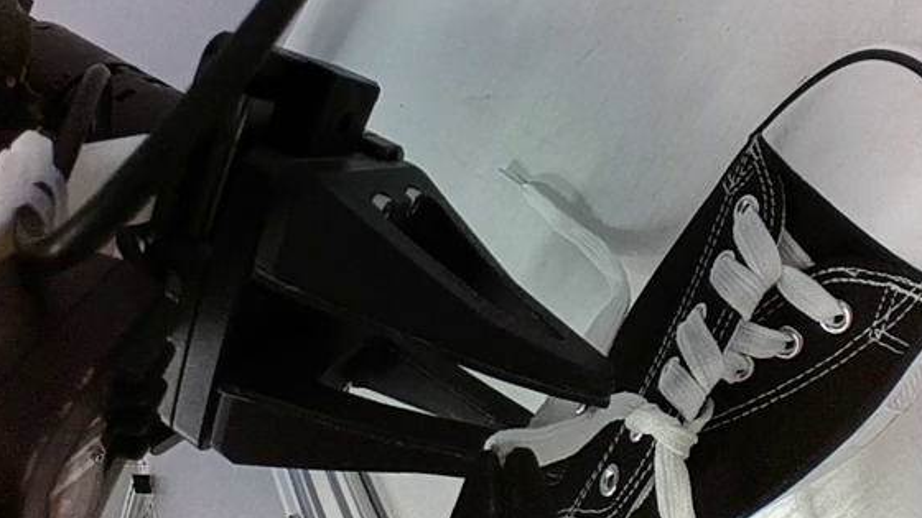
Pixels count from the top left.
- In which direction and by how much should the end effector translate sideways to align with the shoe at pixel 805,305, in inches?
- right 3.0 inches
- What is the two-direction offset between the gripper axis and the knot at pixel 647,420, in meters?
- right 0.033 meters, then down 0.024 meters
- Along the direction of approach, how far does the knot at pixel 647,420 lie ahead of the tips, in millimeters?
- 29 millimeters
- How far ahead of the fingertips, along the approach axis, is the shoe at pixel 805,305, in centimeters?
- 4.3 centimeters
